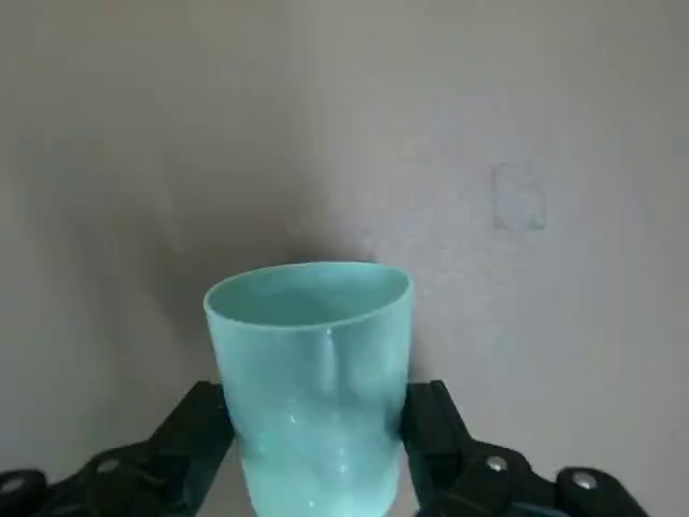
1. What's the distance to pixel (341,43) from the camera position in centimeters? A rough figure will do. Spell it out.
eighteen centimetres
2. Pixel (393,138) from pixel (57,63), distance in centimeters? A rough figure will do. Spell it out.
fifteen centimetres
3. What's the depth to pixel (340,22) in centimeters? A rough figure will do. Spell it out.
eighteen centimetres
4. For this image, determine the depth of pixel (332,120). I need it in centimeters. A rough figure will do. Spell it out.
eighteen centimetres
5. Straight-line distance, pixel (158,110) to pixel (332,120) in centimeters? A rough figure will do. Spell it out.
seven centimetres
